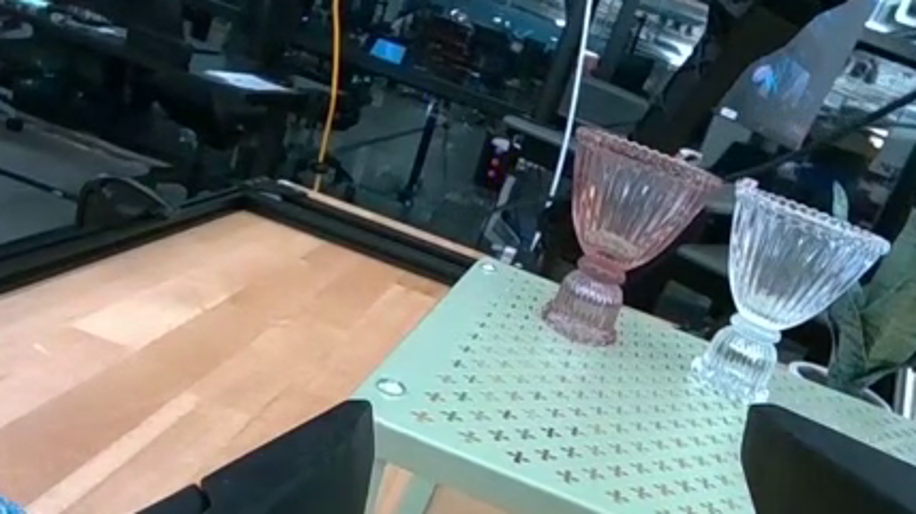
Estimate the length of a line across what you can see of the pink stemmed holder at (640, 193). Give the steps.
Real span ≈ 9.2 cm
Opposite edges: (578, 342), (651, 150)
Apparent span = √((651 - 578)² + (342 - 150)²) = 205 px
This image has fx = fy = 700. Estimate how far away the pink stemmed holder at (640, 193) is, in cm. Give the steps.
Depth = focal length × real span / apparent span = 700 × 9.2 / 205 = 31.4 cm
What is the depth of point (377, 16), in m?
2.936
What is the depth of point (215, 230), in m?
0.680
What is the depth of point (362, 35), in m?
2.967
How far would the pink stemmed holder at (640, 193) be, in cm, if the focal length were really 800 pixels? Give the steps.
Depth = focal length × real span / apparent span = 800 × 9.2 / 205 = 35.9 cm
